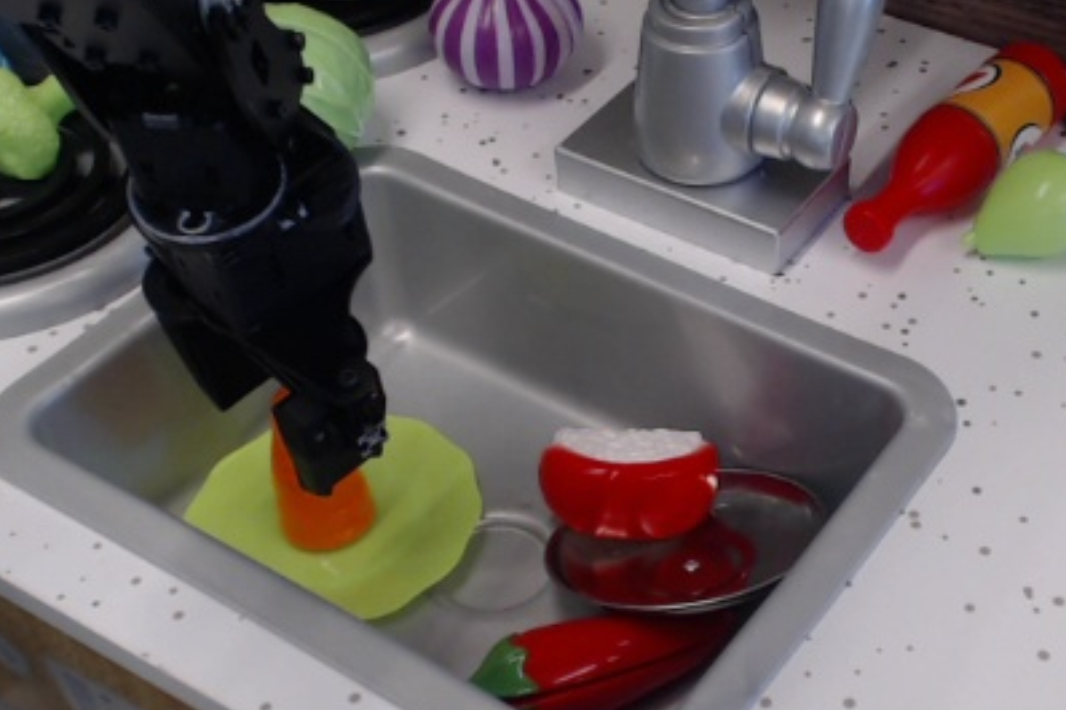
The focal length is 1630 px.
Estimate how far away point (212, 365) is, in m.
0.504
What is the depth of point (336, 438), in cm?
46.5
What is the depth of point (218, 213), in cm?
41.4
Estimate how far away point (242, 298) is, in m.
0.437
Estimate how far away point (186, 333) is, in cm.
48.7
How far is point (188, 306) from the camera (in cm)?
48.1
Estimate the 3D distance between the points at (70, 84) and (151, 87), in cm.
1.9
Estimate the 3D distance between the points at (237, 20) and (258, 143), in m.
0.043
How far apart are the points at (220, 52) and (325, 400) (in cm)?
11.4
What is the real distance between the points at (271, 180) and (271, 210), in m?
0.009
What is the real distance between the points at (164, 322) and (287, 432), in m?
0.059
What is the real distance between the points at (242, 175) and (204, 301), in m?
0.057
